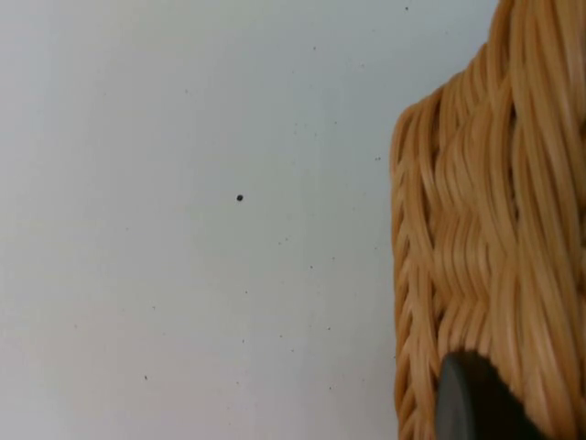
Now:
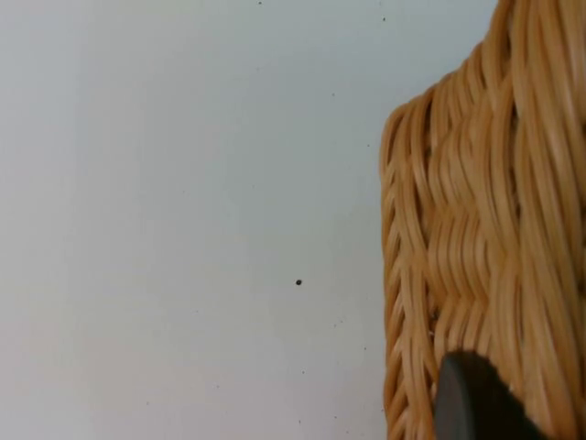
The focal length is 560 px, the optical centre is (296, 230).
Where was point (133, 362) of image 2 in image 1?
[58, 284]
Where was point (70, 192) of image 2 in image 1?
out of view
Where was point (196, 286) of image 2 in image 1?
[126, 202]
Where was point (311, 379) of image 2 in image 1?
[255, 298]
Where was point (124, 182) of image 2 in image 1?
[37, 86]
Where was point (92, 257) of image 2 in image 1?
[5, 169]
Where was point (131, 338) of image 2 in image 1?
[54, 259]
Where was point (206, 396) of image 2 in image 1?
[142, 318]
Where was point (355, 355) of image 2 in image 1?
[302, 273]
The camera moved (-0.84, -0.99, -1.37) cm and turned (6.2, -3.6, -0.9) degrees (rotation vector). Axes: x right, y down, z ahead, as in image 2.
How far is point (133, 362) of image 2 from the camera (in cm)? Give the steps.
Match in image 1: (58, 284)
Lens distortion: small
Without the rotation = (58, 284) rotated by (-6.2, 3.6, 0.9) degrees = (94, 340)
Parallax in x = 94 − 133 = -39 px
Pixels from centre = 94 − 296 = -202 px
Depth = (focal length × move right − pixels from centre × move ahead) / parallax = (560 × (-0.84) − (-202) × (-1.37)) / (-39) = (-470.4 − 276.74) / (-39) = -747.14 / (-39) = 19.2 cm
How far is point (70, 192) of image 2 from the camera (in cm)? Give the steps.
Match in image 1: out of view, so can't triangulate
Depth ≈ 19.9 cm
